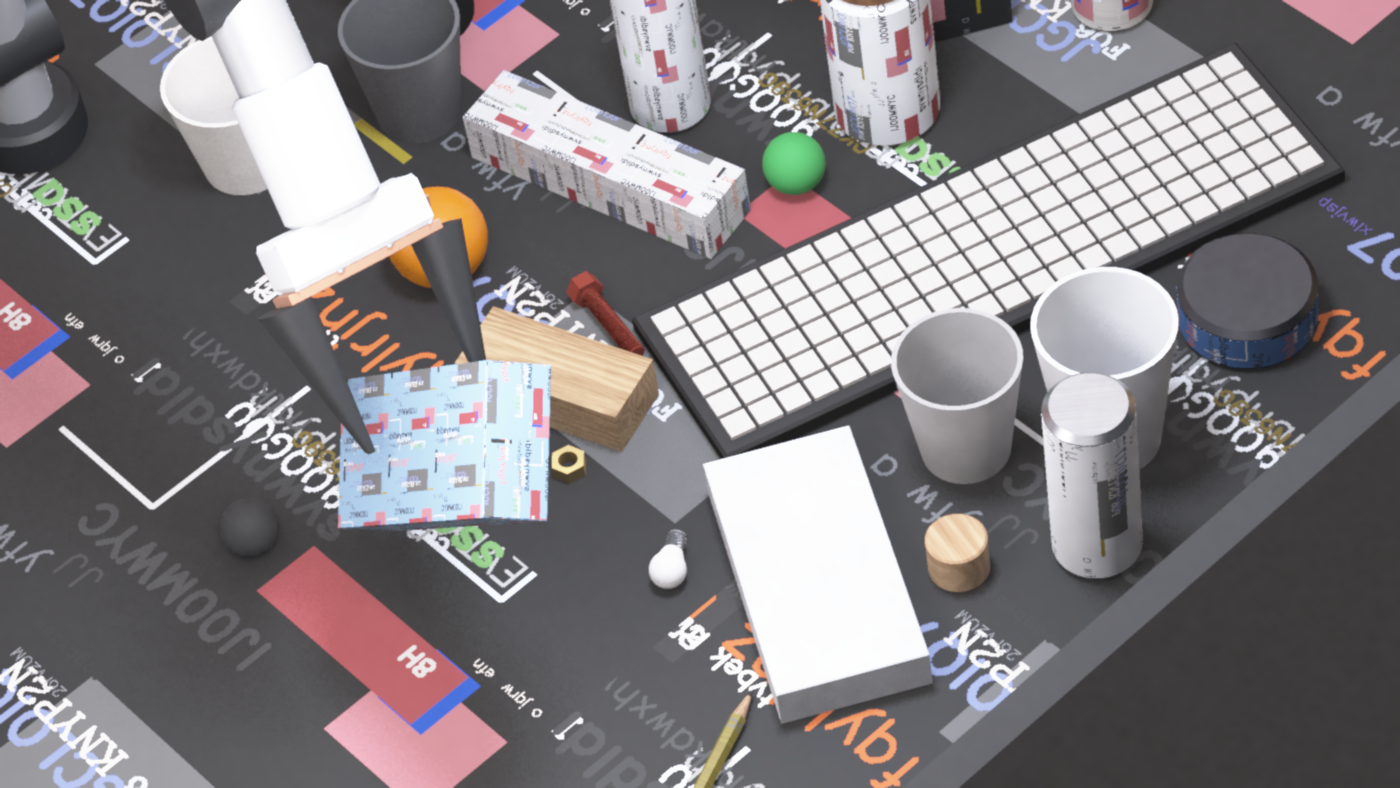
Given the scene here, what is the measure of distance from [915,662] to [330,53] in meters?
0.660

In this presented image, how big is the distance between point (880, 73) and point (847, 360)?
0.195 meters

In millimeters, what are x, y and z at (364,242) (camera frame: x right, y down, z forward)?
(-185, -83, 2308)

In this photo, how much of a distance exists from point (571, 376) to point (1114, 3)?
0.446m

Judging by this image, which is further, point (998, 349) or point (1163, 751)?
point (998, 349)

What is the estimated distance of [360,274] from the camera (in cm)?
266.1

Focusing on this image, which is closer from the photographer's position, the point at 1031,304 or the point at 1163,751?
the point at 1163,751

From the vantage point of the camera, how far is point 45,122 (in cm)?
272.8

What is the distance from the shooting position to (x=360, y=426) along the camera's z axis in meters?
2.310

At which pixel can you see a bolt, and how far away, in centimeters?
(592, 299), 260.7 centimeters

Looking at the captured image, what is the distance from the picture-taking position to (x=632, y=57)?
2.655 meters

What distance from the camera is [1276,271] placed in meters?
2.532

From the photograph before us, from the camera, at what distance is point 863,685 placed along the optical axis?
7.867 ft

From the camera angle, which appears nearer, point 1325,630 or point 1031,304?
point 1325,630

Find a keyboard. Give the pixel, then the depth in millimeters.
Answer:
(984,247), 2594 millimeters

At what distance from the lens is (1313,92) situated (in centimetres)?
266.7

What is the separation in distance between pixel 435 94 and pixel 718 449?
0.333 m

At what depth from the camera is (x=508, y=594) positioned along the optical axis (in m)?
2.488

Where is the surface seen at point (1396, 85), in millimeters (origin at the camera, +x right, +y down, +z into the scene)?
(442, -196, 2663)
